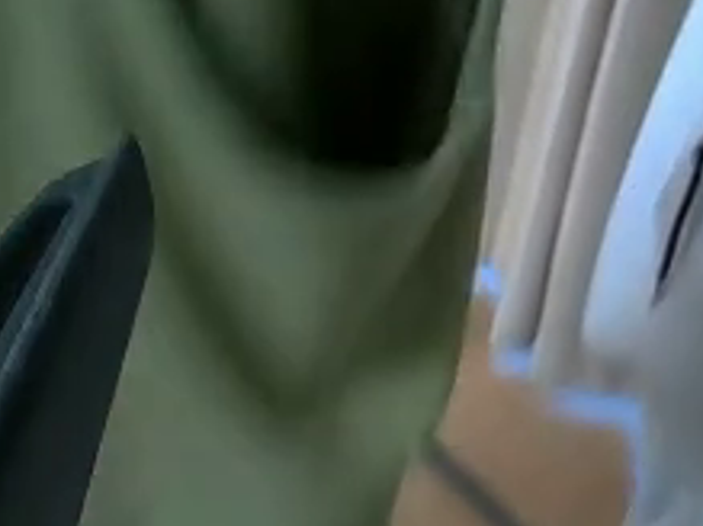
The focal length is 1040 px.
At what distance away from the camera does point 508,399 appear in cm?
120.2

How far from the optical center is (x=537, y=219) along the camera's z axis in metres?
1.043

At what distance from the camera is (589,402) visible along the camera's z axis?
115.5cm

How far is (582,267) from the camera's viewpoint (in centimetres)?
104.6

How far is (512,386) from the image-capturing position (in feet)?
3.973

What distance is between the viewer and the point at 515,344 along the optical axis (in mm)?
1223

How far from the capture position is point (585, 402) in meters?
1.158

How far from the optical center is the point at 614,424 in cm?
117.8
